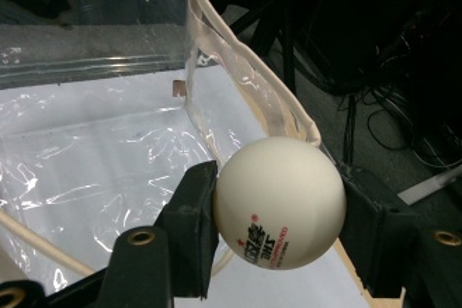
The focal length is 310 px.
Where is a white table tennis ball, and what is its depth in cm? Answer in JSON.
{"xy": [278, 193], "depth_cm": 7.7}
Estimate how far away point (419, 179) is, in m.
1.505
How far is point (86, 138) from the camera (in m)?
0.367
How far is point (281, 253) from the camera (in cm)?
8.0
